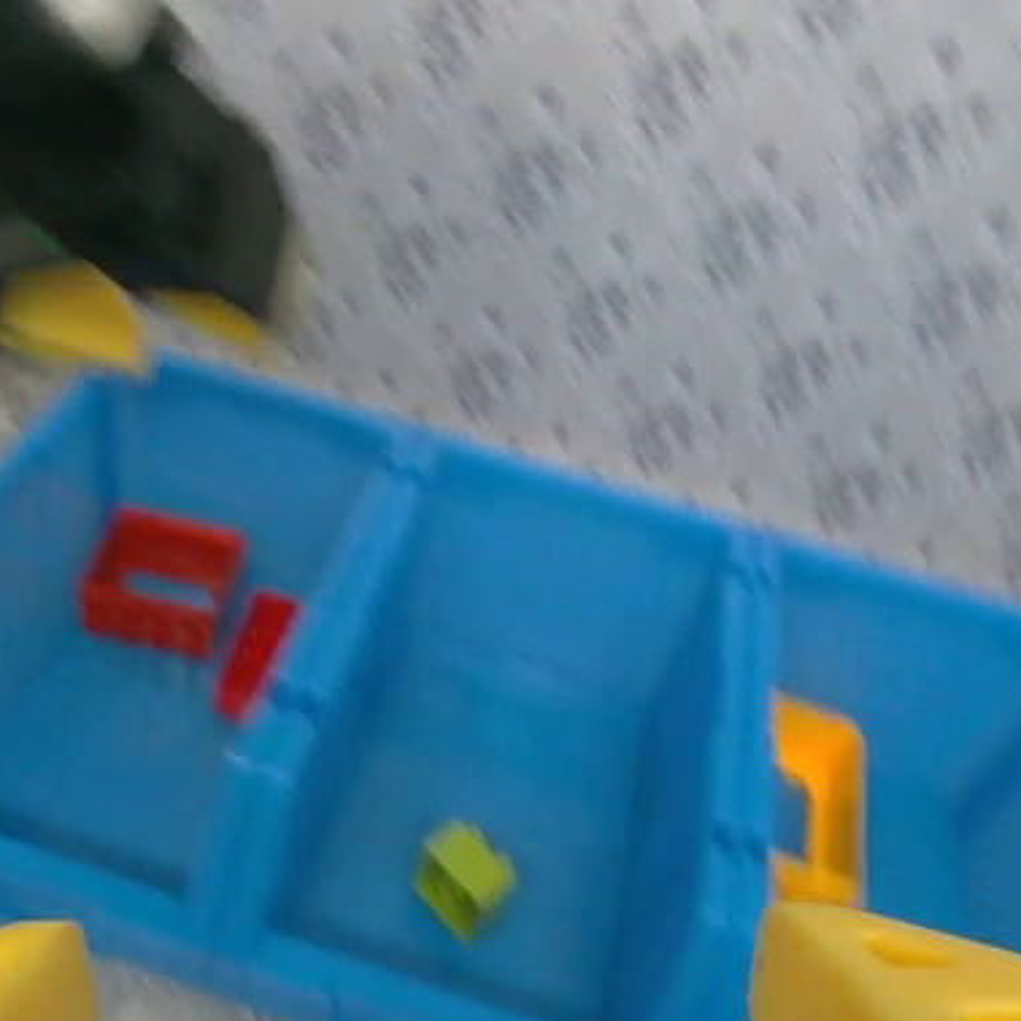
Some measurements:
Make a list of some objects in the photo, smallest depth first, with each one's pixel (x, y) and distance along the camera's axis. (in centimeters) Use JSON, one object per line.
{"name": "green block", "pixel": [463, 879], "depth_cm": 40.0}
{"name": "orange plastic block", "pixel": [822, 752], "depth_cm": 49.0}
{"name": "red plastic block", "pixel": [266, 630], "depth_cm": 49.4}
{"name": "red plastic block", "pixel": [139, 541], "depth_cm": 51.7}

